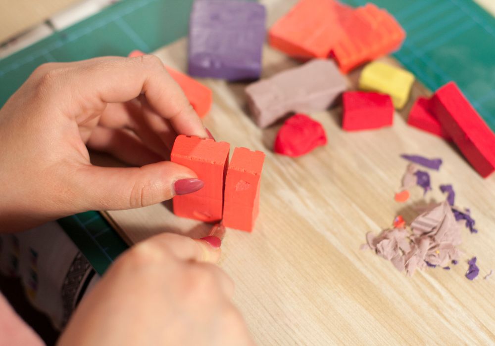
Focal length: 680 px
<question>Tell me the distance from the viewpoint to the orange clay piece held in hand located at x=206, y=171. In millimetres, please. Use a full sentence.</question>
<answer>Looking through the camera, the orange clay piece held in hand located at x=206, y=171 is about 290 millimeters away.</answer>
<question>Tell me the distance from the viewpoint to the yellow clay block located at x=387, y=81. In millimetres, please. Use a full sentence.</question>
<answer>Looking through the camera, the yellow clay block located at x=387, y=81 is about 360 millimeters away.</answer>
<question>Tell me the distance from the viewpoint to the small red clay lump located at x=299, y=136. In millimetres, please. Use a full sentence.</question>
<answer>Looking through the camera, the small red clay lump located at x=299, y=136 is about 339 millimeters away.</answer>
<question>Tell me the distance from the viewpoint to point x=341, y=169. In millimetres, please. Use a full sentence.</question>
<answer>Looking through the camera, point x=341, y=169 is about 346 millimeters away.</answer>
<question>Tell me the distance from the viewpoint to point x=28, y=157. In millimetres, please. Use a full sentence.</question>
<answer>Looking through the camera, point x=28, y=157 is about 285 millimeters away.</answer>
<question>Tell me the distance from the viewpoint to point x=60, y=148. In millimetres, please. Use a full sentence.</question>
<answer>Looking through the camera, point x=60, y=148 is about 286 millimeters away.</answer>
